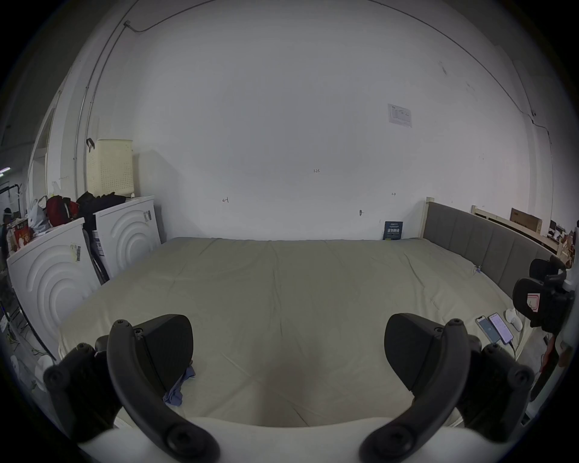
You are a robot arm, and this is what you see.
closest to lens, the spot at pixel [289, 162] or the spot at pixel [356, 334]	the spot at pixel [356, 334]
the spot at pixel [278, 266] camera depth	801 mm
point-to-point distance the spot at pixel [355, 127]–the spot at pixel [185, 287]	1363 mm
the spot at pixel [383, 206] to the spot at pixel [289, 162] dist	763 mm
